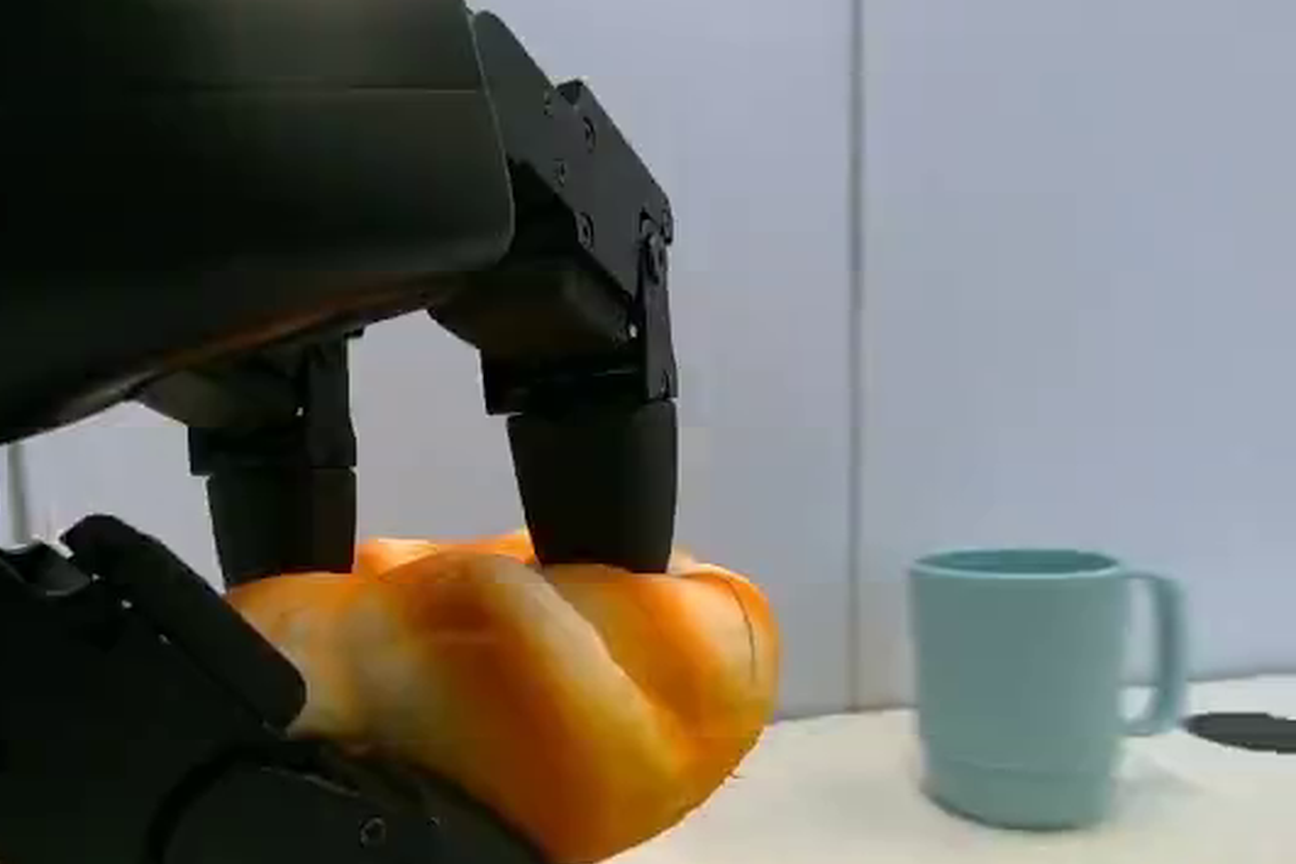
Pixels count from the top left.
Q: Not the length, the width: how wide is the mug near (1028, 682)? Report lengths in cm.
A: Roughly 9.4 cm.
